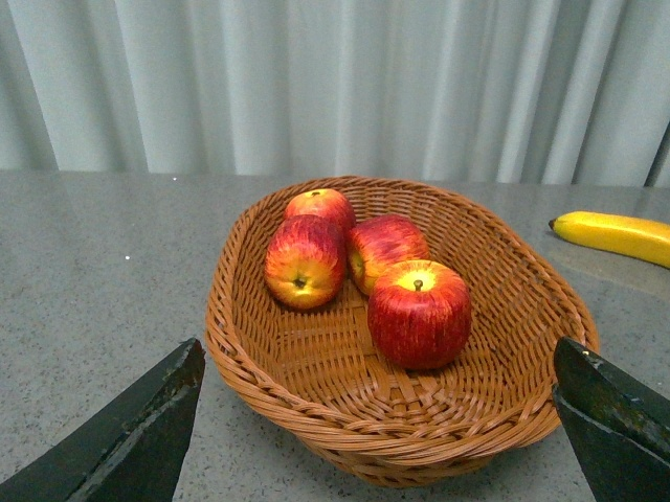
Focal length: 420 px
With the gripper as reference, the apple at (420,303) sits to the right.
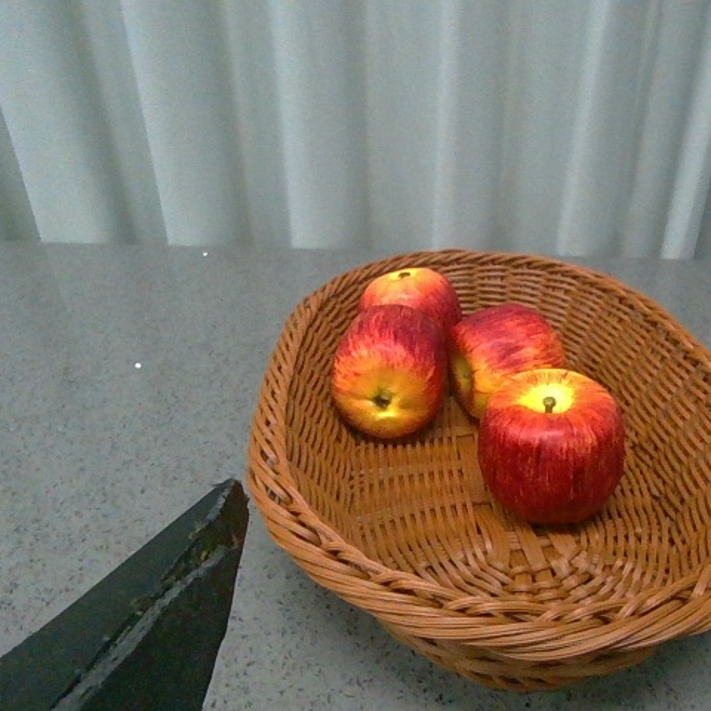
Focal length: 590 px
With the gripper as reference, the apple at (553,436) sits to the right.
